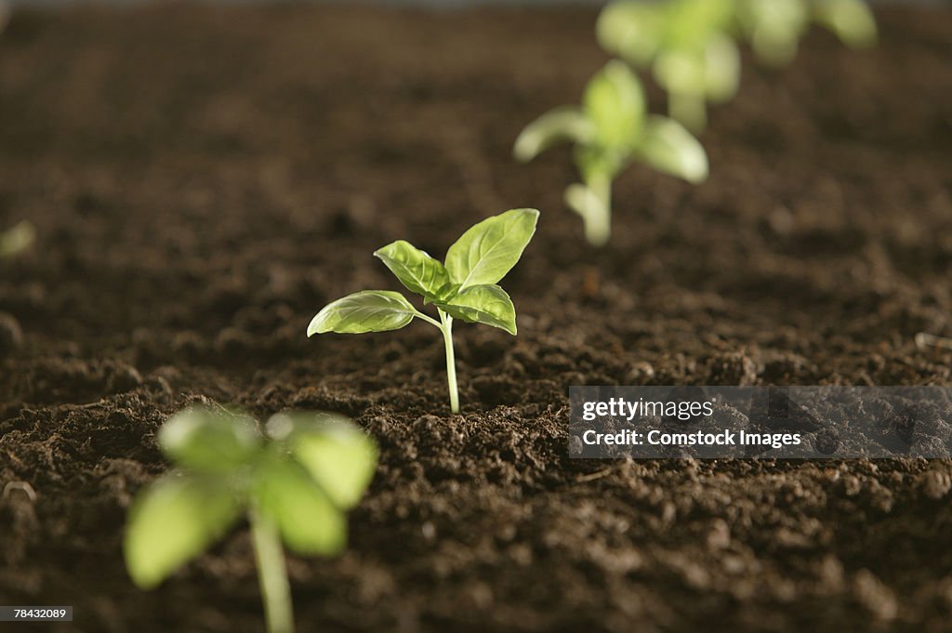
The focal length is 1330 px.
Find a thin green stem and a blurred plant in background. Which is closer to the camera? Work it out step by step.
Thin green stem: at (450, 360), depth ≈ 39.2 cm
Blurred plant in background: at (612, 144), depth ≈ 50.9 cm
Compare the depths: 39.2 < 50.9
Answer: thin green stem
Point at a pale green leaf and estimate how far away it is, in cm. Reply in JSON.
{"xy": [175, 525], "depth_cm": 30.4}
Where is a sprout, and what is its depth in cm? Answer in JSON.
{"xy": [441, 286], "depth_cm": 38.5}
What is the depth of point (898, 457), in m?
0.396
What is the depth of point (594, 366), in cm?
43.9
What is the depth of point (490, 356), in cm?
45.0
